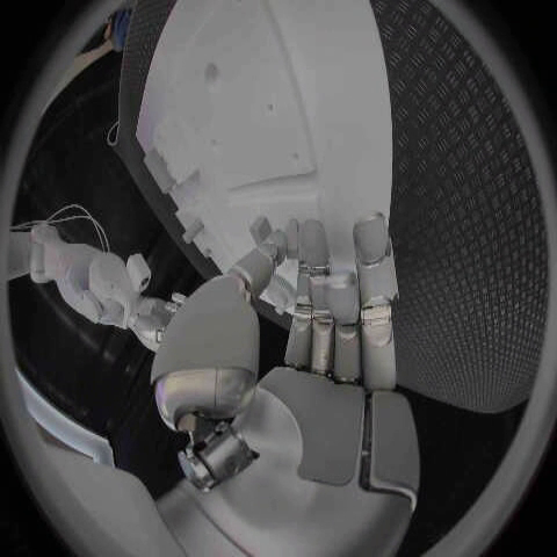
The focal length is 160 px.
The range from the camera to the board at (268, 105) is 0.07m.
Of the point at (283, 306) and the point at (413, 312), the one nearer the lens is the point at (413, 312).
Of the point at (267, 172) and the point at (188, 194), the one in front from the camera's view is the point at (267, 172).
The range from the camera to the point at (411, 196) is 0.07m.
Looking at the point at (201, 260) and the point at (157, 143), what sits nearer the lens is the point at (157, 143).
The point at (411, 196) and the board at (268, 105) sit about 0.10m from each other.
